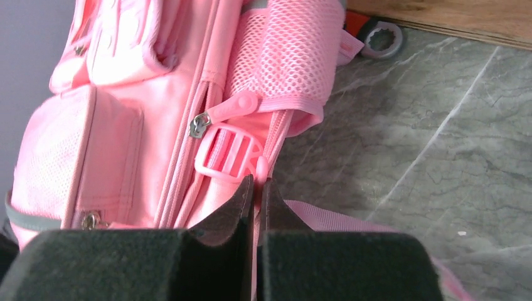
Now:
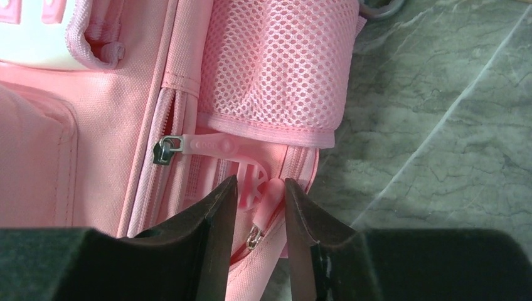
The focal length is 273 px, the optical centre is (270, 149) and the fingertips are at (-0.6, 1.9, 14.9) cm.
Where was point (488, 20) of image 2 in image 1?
[467, 58]
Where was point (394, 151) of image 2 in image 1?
[398, 160]
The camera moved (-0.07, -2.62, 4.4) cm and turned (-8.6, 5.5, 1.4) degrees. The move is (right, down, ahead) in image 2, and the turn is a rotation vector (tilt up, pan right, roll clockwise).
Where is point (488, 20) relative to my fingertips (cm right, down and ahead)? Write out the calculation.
Match in image 1: (467, 58)
Lens distortion: small
Without the rotation = (467, 58) rotated by (8.6, -5.5, -1.4) degrees = (438, 13)
Shift in x = 438 - 488 = -50 px
Pixels from centre = 438 - 270 = 168 px
Depth = (focal length × move right - pixels from centre × move ahead) / shift = (273 × (-0.07) - 168 × 4.4) / (-50) = (-19.11 - 739.2) / (-50) = -758.31 / (-50) = 15.2 cm
Right of the camera ≈ 12.3 cm
Down from the camera ≈ -7.3 cm
Offset = (right, down, depth) - fingertips = (12.3, -7.3, 15.2) - (-0.6, 1.9, 14.9) = (12.9, -9.2, 0.3) cm
Is that point where the fingertips would close? no
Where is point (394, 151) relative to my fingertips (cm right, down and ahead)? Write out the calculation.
Match in image 1: (398, 160)
Lens distortion: small
Without the rotation = (398, 160) rotated by (8.6, -5.5, -1.4) degrees = (368, 117)
Shift in y = 117 - 151 = -34 px
Pixels from centre = 117 - 149 = -32 px
Depth = (focal length × move down - pixels from centre × move ahead) / shift = (273 × (-2.62) - (-32) × 4.4) / (-34) = (-715.26 - (-140.8)) / (-34) = -574.46 / (-34) = 16.9 cm
Right of the camera = (x - centre x) × depth / focal length = (394 - 270) × 16.9 / 273 = 7.7 cm
Down from the camera = (y - centre y) × depth / focal length = (151 - 149) × 16.9 / 273 = 0.1 cm
Offset = (right, down, depth) - fingertips = (7.7, 0.1, 16.9) - (-0.6, 1.9, 14.9) = (8.3, -1.8, 2.0) cm
Is that point where the fingertips would close? no
